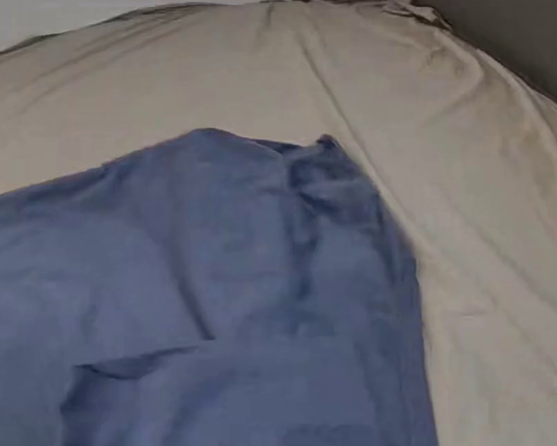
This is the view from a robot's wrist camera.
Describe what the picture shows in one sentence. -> A piece of blue fabric, possibly a garment, lies on a wrinkled beige sheet that covers a surface.
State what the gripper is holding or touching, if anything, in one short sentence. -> No gripper is visible in the photo, so nothing can be seen being held or touched.
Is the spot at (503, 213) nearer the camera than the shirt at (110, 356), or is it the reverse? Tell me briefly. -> the shirt
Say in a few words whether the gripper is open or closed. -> Can't tell; no gripper visible.
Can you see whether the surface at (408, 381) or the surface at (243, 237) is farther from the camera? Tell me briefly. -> The surface at (243, 237), by depth.
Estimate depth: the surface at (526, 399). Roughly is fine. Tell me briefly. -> Approximately 21 cm.
